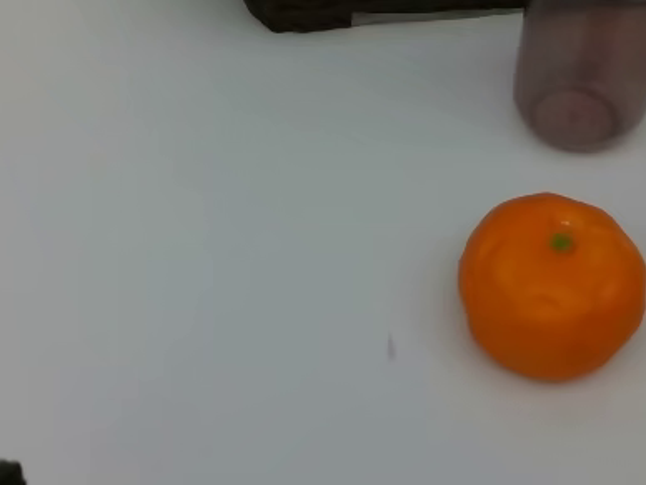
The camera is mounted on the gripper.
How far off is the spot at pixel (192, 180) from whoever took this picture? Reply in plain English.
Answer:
The spot at pixel (192, 180) has a depth from the camera of 49.1cm.
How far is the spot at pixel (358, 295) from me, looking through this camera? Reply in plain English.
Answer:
In this image, the depth of the spot at pixel (358, 295) is roughly 45.2cm.
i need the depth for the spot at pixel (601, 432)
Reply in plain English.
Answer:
The spot at pixel (601, 432) lies at roughly 41.4cm from the camera.
